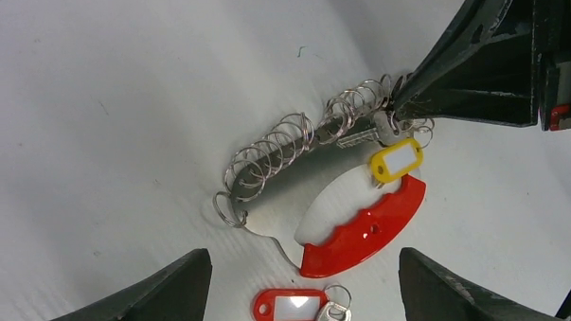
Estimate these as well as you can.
If you traced a finger across the picture starting from its left side, would it hit the red-tagged key near column 301, row 315 after the yellow tag near column 396, row 160?
Answer: no
Compared with the yellow tag near column 396, row 160, does the red-tagged key near column 301, row 315 have more room between it and the photo's bottom edge?
Answer: no
Suppose the image is a map with north at the top. Is the yellow tag near column 396, row 160 north of the red-tagged key near column 301, row 315?
Answer: yes
To slide the red-tagged key near column 301, row 315 toward the yellow tag near column 396, row 160, which way do I push it, left or right, from the camera's view?
Answer: right
